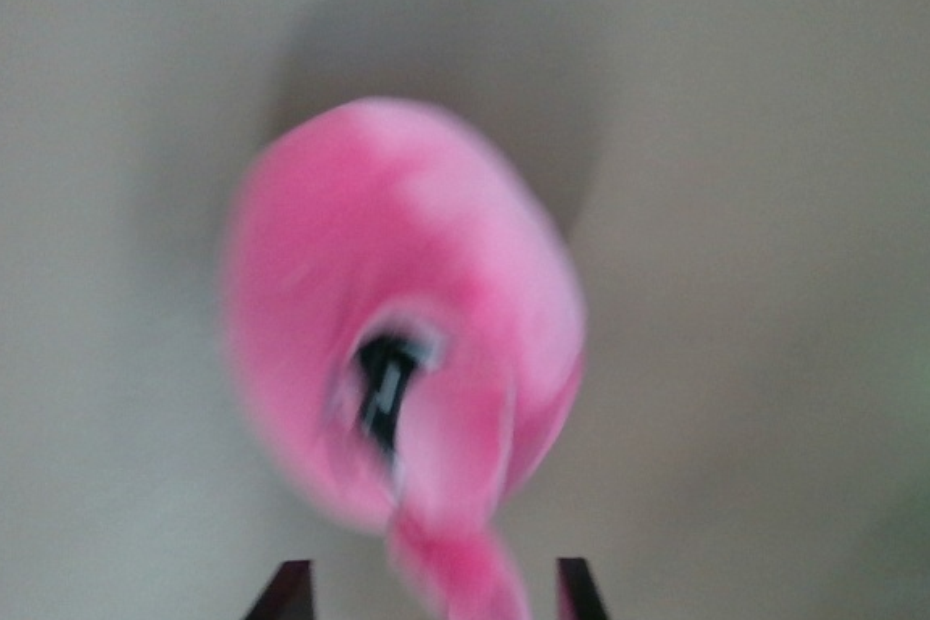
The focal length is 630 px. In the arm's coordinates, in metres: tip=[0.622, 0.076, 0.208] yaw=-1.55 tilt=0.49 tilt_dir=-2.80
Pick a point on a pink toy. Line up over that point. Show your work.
Pink toy: pixel (404, 301)
Going straight down, the gripper lands at: (399, 350)
Offset right in the image ≈ 0.004 m
Offset up in the image ≈ 0.016 m
Image right, in the arm's axes = (cos(yaw), sin(yaw)) = (cos(-1.55), sin(-1.55)) = (0.021, -1.000)
Image up, in the arm's axes = (-sin(yaw), cos(yaw)) = (1.000, 0.021)
Move = offset right × image right + offset up × image up = 0.004 × (0.021, -1.000) + 0.016 × (1.000, 0.021) = (0.016, -0.004) m
New position = tip + move = (0.622, 0.076) + (0.016, -0.004) = (0.638, 0.072) m
Length of the move = √(0.016² + (-0.004)²) = 0.016 m
Lined up already (within 0.02 m)? 0.016 < 0.02, so yes
